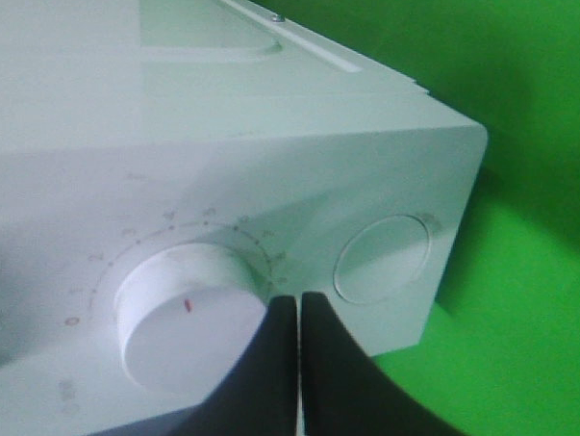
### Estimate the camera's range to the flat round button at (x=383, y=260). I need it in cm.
Approx. 14.7 centimetres.

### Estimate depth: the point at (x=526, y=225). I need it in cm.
Approx. 15.0 centimetres.

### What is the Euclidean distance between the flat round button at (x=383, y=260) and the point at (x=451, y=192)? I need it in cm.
Approx. 2.9 centimetres.

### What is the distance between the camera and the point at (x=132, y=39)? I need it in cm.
Approx. 16.6 centimetres.

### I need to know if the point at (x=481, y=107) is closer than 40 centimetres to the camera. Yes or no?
Yes.

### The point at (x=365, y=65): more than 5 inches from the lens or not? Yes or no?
Yes.

